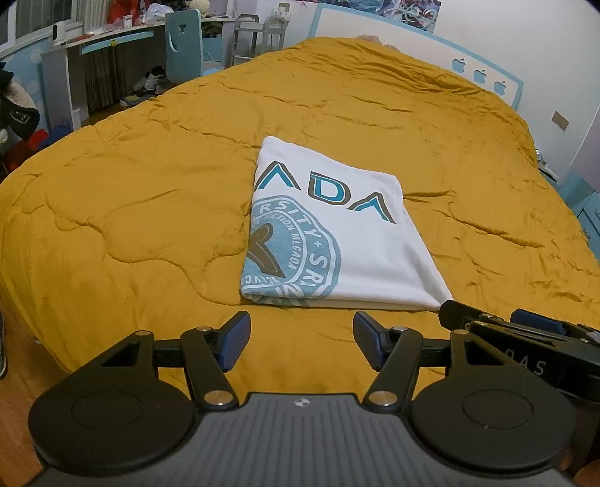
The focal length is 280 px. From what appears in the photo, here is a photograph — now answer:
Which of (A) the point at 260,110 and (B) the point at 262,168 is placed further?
(A) the point at 260,110

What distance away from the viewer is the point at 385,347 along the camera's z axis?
9.7 cm

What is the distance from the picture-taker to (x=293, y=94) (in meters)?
0.785

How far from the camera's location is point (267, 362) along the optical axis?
215 mm

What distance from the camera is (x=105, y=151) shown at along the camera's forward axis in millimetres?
412

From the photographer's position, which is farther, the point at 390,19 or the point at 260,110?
the point at 390,19

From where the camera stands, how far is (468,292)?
1.123ft

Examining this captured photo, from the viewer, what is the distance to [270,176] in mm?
382

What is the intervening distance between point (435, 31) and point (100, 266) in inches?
79.98

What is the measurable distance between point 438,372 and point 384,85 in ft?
4.417

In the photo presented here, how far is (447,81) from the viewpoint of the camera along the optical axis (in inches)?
49.17

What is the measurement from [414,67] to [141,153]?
4.810 feet

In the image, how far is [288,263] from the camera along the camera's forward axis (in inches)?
10.71

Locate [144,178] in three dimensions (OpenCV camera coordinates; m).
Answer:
(-0.244, -0.116, 0.384)

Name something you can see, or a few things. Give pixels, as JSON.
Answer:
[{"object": "mustard quilt", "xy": [131, 209]}]

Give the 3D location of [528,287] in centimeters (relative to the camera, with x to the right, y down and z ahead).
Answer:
(40.0, 6.2, 37.3)

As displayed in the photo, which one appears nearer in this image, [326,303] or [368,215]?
[326,303]

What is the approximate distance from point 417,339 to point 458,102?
166.5 centimetres
